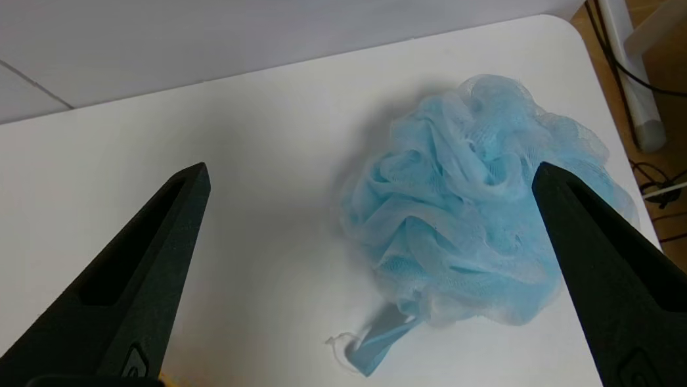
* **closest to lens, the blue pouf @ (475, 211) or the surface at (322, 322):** The blue pouf @ (475, 211)
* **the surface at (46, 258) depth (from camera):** 302mm
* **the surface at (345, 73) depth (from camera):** 330mm
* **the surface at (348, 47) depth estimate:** 329mm
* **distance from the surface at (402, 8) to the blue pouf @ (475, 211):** 175mm
